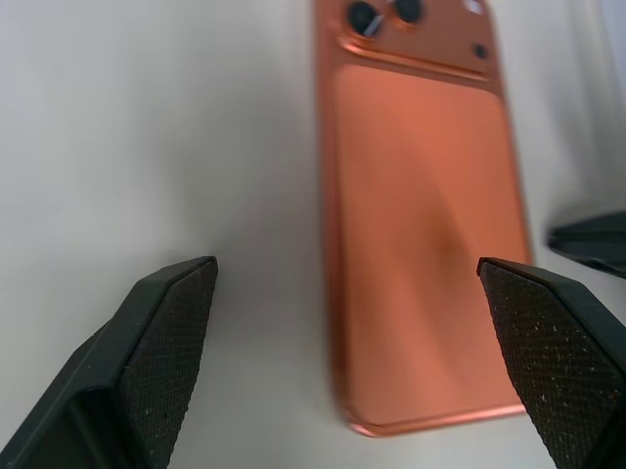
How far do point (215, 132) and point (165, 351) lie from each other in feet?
0.21

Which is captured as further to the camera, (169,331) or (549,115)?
(549,115)

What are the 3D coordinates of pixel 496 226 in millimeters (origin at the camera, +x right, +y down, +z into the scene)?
(61, -4, 128)

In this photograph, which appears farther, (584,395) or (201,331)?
(201,331)

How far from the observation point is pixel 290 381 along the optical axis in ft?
0.33

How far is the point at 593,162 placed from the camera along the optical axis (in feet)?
0.56

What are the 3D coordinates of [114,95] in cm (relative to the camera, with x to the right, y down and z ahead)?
(-5.3, -3.8, 10.2)

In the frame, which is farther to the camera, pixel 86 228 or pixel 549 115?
pixel 549 115

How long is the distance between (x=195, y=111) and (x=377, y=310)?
7.5cm

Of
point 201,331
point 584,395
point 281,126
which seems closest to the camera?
point 584,395

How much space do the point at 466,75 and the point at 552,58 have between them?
7.6 cm

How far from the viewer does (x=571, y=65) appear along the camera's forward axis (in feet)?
0.60

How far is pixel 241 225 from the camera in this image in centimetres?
10.5

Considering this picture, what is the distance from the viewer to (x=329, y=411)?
103 mm

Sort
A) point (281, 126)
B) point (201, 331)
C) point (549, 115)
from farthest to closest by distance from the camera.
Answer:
1. point (549, 115)
2. point (281, 126)
3. point (201, 331)

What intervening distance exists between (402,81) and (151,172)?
0.08 meters

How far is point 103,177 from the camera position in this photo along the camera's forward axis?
97 millimetres

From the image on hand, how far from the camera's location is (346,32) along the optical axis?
0.12 metres

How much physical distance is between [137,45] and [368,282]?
0.304ft

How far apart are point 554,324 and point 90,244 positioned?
0.10m

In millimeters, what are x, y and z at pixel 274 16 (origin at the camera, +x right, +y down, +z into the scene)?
(-13, -72, 124)

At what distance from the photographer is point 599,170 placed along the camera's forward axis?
17.1cm

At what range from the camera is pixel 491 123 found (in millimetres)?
137
